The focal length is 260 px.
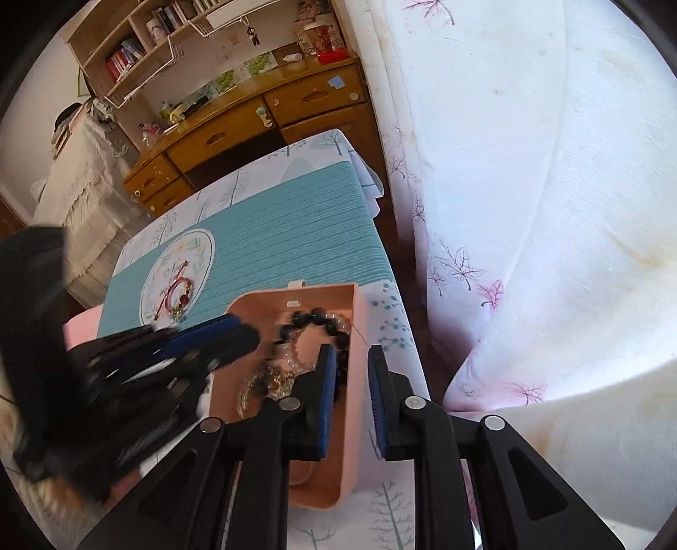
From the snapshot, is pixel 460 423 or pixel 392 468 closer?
pixel 460 423

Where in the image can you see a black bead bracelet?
(313,317)

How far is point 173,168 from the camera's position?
850mm

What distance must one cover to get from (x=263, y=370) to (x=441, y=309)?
1.427 ft

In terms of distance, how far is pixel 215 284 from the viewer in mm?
327

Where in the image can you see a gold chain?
(267, 381)

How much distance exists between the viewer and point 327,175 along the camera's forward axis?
0.371m

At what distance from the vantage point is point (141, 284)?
0.401 m

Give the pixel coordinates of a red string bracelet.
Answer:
(176, 296)

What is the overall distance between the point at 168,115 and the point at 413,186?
1.436 metres

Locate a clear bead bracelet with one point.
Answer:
(292, 356)

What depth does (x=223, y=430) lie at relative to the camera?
62 mm

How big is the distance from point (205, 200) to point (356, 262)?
0.396 meters

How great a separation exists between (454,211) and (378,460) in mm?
286

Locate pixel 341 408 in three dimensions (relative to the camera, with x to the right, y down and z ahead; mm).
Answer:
(-7, 101, 206)

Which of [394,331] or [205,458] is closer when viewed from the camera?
[205,458]

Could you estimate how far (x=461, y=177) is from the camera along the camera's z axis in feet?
0.787

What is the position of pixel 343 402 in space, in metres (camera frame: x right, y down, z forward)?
(-0.005, 0.095, 0.206)

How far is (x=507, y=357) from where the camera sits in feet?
0.656

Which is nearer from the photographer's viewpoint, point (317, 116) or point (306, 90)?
point (306, 90)

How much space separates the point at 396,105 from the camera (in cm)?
37.2

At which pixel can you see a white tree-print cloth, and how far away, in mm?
(389, 508), 156 mm
